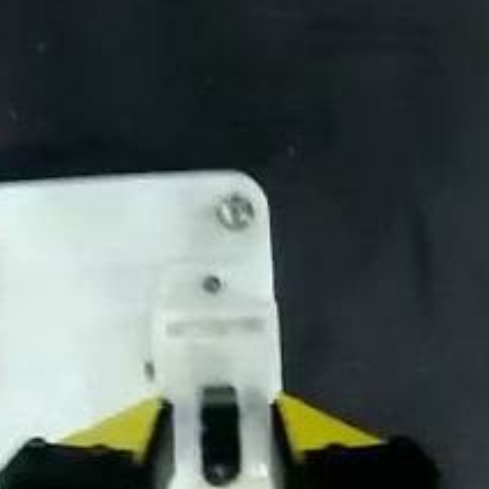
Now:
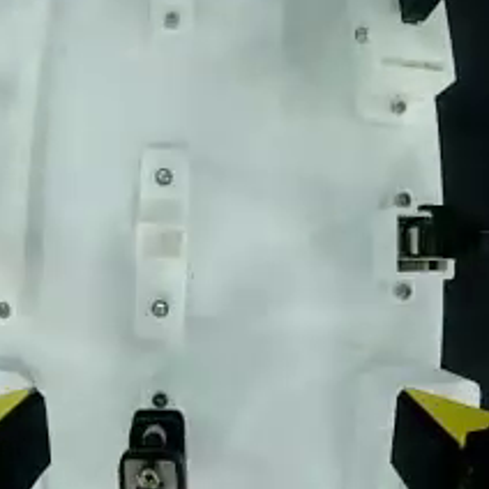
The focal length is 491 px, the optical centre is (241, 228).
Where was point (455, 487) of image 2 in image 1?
on the gripper
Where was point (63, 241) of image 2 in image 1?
out of view
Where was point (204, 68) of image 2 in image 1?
out of view
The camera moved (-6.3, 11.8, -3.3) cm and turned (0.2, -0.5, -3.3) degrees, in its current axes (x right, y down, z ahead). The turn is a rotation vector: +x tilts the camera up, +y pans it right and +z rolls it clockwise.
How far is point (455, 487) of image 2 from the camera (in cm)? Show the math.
In image 1: it moves with the camera, so can't triangulate
Estimated depth ~ 7.1 cm
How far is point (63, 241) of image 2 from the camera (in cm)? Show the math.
In image 1: out of view, so can't triangulate
Estimated depth ~ 14.8 cm
